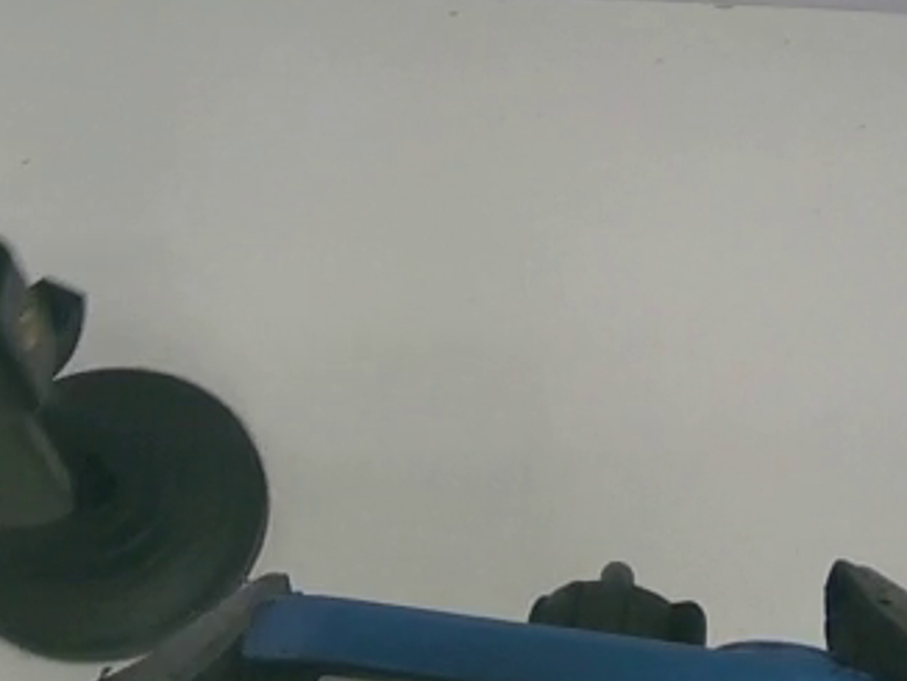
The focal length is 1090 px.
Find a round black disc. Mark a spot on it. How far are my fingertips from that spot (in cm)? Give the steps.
Where the fingertips would meet: at (569, 593), depth ≈ 14.9 cm
Round black disc: at (165, 535), depth ≈ 37.8 cm
Forward = object depth − fingertip depth = 37.8 − 14.9 = 22.9 cm
Right of the fingertips ≈ -14.3 cm
Down from the fingertips ≈ 0.7 cm
Distance = √(forward² + right² + down²) = √(22.9² + (-14.3)² + 0.7²) = 27.0 cm
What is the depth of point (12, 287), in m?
0.22
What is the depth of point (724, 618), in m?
0.40
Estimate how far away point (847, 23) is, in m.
0.55
